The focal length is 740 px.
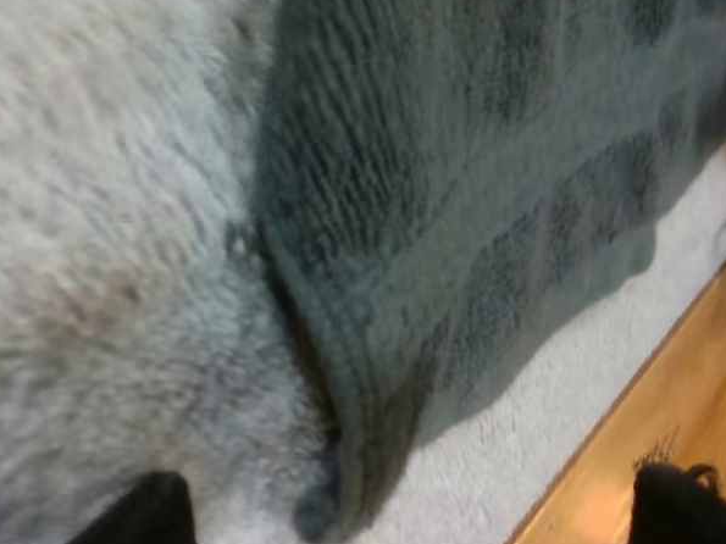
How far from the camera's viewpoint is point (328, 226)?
0.377 ft

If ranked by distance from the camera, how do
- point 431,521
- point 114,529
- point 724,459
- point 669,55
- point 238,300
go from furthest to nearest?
point 724,459, point 669,55, point 431,521, point 238,300, point 114,529

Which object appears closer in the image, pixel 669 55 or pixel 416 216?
pixel 416 216

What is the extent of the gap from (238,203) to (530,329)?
3.94 inches

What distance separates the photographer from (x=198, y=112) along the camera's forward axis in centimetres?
9.8

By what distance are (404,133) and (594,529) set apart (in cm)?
22.9

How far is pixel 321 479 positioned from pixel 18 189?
3.17 inches

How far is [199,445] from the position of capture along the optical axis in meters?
0.11

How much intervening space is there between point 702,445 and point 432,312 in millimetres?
346

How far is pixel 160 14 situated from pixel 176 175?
1.9 cm

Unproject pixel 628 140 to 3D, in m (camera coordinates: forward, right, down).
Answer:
(0.202, 0.072, -0.035)

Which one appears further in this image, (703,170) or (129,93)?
(703,170)

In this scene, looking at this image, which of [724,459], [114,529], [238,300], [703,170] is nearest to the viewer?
[114,529]

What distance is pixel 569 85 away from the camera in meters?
0.17

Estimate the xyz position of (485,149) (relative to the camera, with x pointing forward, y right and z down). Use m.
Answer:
(0.145, 0.024, -0.024)

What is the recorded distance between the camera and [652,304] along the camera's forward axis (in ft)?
0.93

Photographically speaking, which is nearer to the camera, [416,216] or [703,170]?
[416,216]

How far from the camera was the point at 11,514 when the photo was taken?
0.09m

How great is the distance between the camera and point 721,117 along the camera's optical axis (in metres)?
0.26

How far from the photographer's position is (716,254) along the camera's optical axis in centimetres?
34.3

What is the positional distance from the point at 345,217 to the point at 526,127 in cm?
5.8

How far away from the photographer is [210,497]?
4.60 inches

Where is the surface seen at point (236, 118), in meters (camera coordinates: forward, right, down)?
(0.103, -0.017, -0.021)
